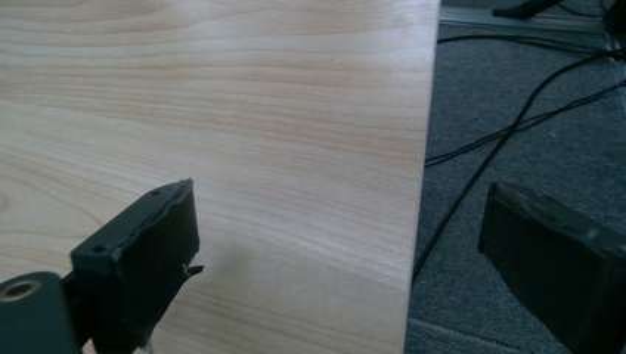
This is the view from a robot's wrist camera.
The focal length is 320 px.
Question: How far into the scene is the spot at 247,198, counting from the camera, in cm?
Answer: 11.5 cm

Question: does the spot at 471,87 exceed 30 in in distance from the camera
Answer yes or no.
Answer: yes

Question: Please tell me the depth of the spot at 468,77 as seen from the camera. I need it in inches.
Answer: 44.9 in

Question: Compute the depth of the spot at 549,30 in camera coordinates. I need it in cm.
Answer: 123.0 cm

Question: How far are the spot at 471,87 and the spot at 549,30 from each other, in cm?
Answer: 45.7 cm

